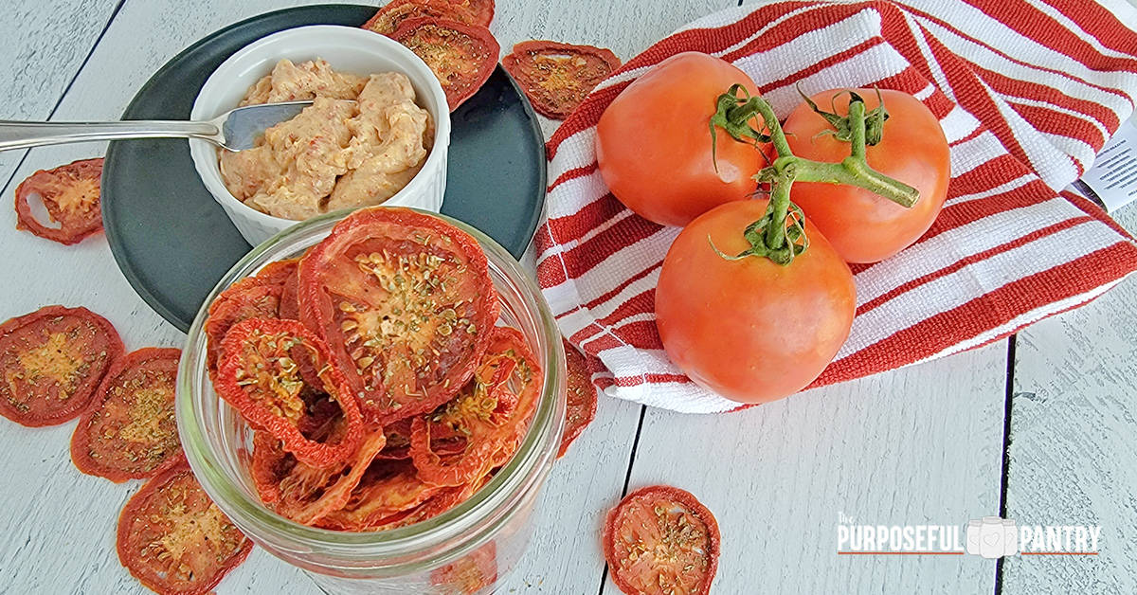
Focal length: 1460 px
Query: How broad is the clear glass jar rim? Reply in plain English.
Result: The real-world width of the clear glass jar rim is close to 8.7 centimeters.
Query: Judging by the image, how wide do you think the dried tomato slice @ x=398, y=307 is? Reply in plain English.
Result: The breadth of the dried tomato slice @ x=398, y=307 is about 4.5 centimeters.
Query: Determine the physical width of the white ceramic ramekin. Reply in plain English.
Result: To fit around the white ceramic ramekin, the fingers should spread 8.1 centimeters.
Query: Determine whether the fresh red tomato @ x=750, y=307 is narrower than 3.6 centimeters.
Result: nope
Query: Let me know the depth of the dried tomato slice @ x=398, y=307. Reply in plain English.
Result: The range from the camera to the dried tomato slice @ x=398, y=307 is 36.7 centimeters.
